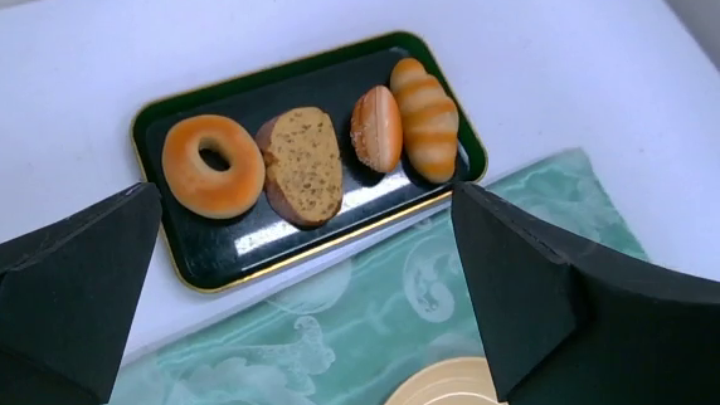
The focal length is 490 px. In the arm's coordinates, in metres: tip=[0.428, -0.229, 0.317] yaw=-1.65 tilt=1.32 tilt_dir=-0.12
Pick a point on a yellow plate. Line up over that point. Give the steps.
Yellow plate: at (450, 399)
Spot straight below the gripper: (254, 301)
Error right in the image ≈ 0.166 m
Error up in the image ≈ -0.076 m
Image right, in the arm's axes = (cos(yaw), sin(yaw)) = (cos(-1.65), sin(-1.65)) = (-0.079, -0.997)
Image up, in the arm's axes = (-sin(yaw), cos(yaw)) = (0.997, -0.079)
Move = error right · image right + error up · image up = 0.166 · (-0.079, -0.997) + (-0.076) · (0.997, -0.079) = (-0.089, -0.159) m
New position = tip + move = (0.428, -0.229) + (-0.089, -0.159) = (0.339, -0.388) m
Distance to move = √((-0.089)² + (-0.159)²) = 0.182 m
Lined up before the move (within 0.02 m)? 0.182 ≥ 0.02, so no
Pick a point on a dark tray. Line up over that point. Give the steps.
Dark tray: at (218, 254)
Spot straight below the gripper: (254, 301)
Error right in the image ≈ -0.033 m
Error up in the image ≈ 0.038 m
Image right, in the arm's axes = (cos(yaw), sin(yaw)) = (cos(-1.65), sin(-1.65)) = (-0.079, -0.997)
Image up, in the arm's axes = (-sin(yaw), cos(yaw)) = (0.997, -0.079)
Move = error right · image right + error up · image up = -0.033 · (-0.079, -0.997) + 0.038 · (0.997, -0.079) = (0.040, 0.030) m
New position = tip + move = (0.428, -0.229) + (0.040, 0.030) = (0.468, -0.199) m
Distance to move = √(0.040² + 0.030²) = 0.050 m
Lined up before the move (within 0.02 m)? 0.050 ≥ 0.02, so no
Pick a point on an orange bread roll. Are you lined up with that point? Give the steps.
Orange bread roll: at (431, 118)
Spot straight below the gripper: (254, 301)
Error right in the image ≈ 0.157 m
Error up in the image ≈ 0.166 m
Image right, in the arm's axes = (cos(yaw), sin(yaw)) = (cos(-1.65), sin(-1.65)) = (-0.079, -0.997)
Image up, in the arm's axes = (-sin(yaw), cos(yaw)) = (0.997, -0.079)
Move = error right · image right + error up · image up = 0.157 · (-0.079, -0.997) + 0.166 · (0.997, -0.079) = (0.153, -0.170) m
New position = tip + move = (0.428, -0.229) + (0.153, -0.170) = (0.581, -0.399) m
Distance to move = √(0.153² + (-0.170)²) = 0.229 m
Lined up (within 0.02 m)? 0.229 ≥ 0.02, so no
